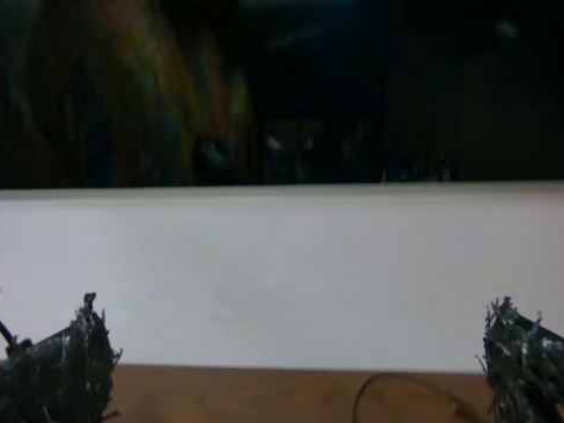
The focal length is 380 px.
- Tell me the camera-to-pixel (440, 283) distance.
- 73.8 centimetres.
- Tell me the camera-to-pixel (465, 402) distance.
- 66.3 centimetres.
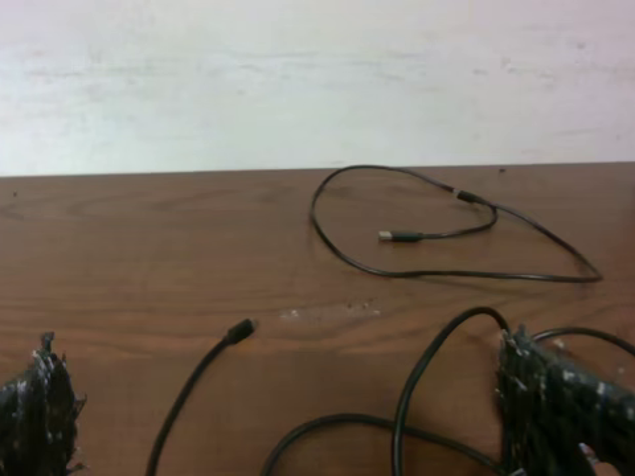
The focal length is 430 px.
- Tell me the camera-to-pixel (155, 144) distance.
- 57.3 centimetres.
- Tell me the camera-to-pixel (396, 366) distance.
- 31.4 centimetres.
